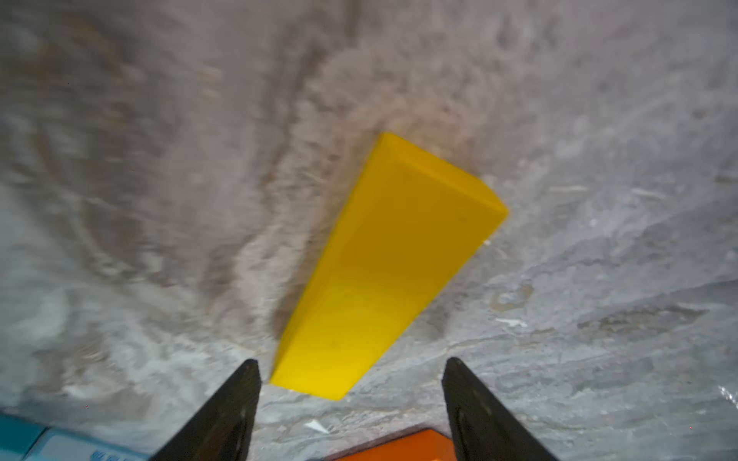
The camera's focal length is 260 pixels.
TCP vertical move in camera frame for the yellow block at (x=391, y=271): up
the yellow block at (x=391, y=271) depth value: 2.6 inches
